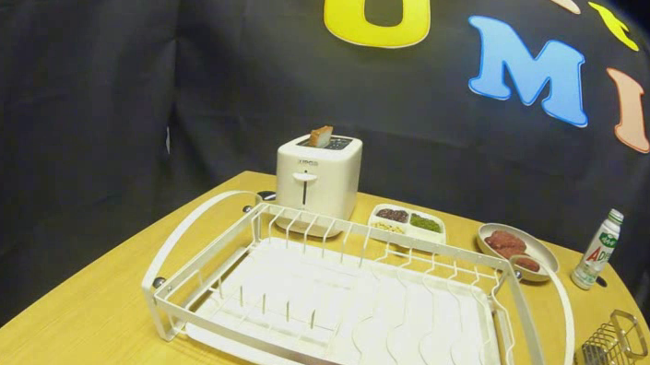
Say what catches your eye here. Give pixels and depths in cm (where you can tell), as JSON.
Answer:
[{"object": "white dish rack", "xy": [358, 306], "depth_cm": 33.4}, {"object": "toaster", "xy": [319, 176], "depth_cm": 46.2}, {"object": "divided food tray", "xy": [406, 223], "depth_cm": 58.6}, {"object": "small wire basket", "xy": [607, 352]}, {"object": "wooden table", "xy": [89, 361], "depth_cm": 17.9}, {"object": "small bottle", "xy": [597, 251]}]

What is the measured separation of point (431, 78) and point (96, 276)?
0.847 meters

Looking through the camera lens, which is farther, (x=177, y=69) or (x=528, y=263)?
(x=177, y=69)

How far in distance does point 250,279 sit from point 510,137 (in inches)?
28.77

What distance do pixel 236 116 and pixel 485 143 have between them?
0.686 metres

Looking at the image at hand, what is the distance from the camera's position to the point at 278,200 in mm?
494

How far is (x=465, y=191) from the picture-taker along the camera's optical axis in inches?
29.49

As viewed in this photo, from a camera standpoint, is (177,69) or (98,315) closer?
(98,315)

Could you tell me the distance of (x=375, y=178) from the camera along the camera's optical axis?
0.804m

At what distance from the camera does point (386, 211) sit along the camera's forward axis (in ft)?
2.129

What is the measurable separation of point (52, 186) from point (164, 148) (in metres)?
0.414

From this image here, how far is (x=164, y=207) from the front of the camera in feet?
3.046

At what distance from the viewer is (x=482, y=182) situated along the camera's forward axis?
73.1 centimetres

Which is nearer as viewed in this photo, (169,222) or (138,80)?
(169,222)

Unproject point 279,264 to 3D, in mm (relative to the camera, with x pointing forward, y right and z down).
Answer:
(405, -63, 130)

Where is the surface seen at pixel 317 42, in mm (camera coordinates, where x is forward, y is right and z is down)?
(751, -7, -448)

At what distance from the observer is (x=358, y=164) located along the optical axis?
22.21 inches

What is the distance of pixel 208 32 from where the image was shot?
0.807m
